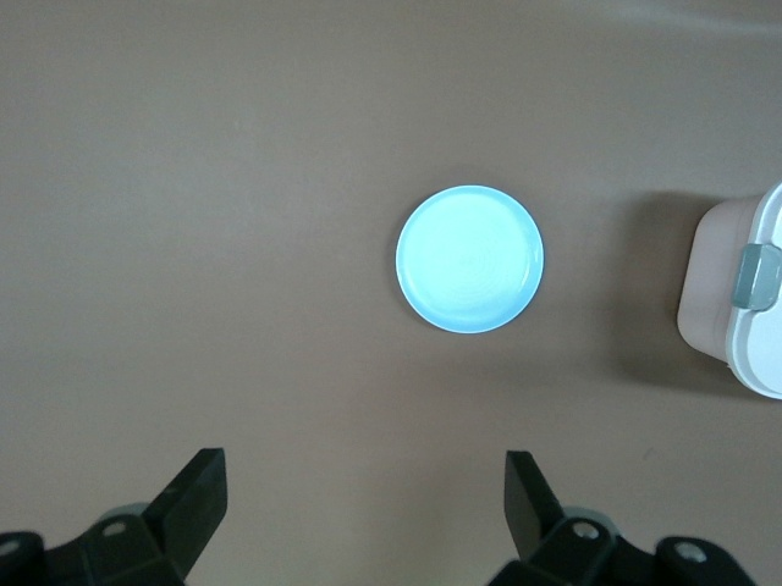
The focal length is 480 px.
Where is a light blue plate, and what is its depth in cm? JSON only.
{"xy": [471, 244], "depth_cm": 60.5}
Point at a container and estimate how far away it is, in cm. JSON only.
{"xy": [731, 308], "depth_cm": 50.2}
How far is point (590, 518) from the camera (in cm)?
10.7
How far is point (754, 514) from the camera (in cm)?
66.0
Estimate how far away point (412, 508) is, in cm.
65.1
